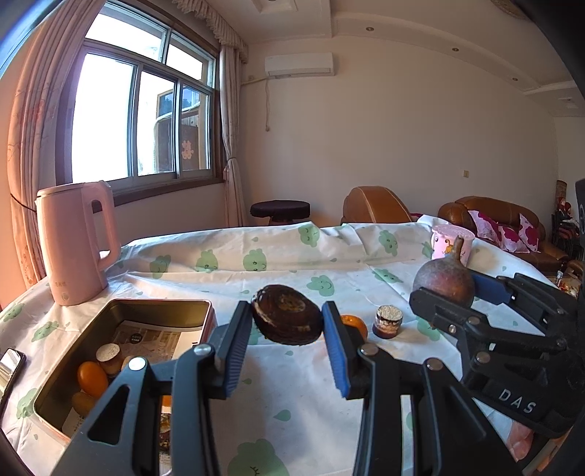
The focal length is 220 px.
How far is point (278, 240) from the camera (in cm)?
43.9
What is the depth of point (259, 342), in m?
0.235
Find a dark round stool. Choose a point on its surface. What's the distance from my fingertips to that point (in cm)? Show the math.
Where the fingertips would meet: pixel (285, 308), depth ≈ 13.1 cm
Dark round stool: pixel (280, 209), depth ≈ 203.6 cm
Ahead = object depth − fingertip depth = 203.6 − 13.1 = 190.5 cm
Right of the fingertips ≈ -5.5 cm
Down from the fingertips ≈ -40.7 cm
Straight-line distance = √(ahead² + right² + down²) = √(190.5² + (-5.5)² + (-40.7)²) = 194.9 cm
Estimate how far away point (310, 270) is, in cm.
41.1
